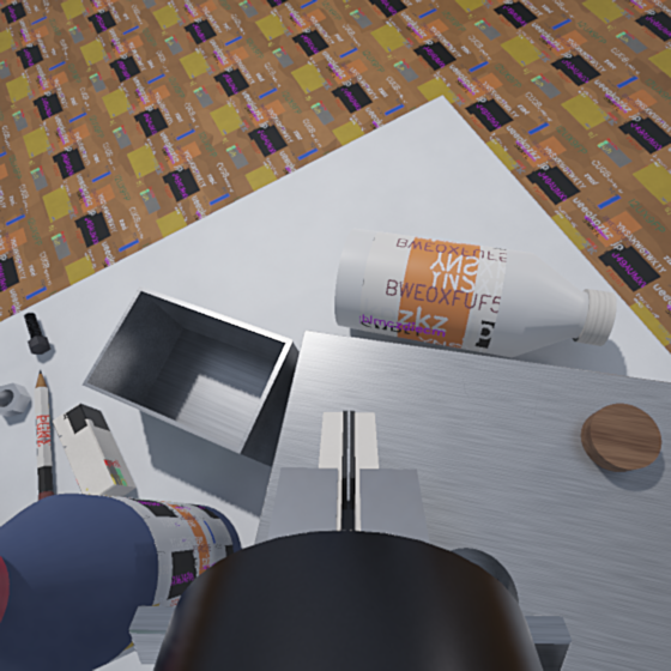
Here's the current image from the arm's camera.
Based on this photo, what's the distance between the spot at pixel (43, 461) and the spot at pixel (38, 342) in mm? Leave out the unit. 82
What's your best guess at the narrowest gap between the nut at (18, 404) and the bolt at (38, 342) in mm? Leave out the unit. 22
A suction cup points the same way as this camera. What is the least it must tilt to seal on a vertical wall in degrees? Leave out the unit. 67
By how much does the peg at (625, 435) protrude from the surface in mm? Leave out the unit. 13
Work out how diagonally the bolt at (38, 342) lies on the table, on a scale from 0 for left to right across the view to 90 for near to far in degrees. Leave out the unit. 61
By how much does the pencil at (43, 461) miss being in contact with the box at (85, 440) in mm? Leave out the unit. 15
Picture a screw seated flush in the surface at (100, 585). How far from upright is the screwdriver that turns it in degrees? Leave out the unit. 62
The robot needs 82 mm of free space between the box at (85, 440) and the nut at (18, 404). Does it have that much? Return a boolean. False
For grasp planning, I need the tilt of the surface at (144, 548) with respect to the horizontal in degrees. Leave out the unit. 90
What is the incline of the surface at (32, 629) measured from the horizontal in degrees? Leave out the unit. 62
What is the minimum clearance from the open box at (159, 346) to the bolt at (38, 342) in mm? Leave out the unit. 83
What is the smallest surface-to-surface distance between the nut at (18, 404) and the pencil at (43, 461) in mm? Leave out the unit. 6
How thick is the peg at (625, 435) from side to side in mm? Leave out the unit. 28
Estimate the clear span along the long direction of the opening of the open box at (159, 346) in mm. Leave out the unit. 95
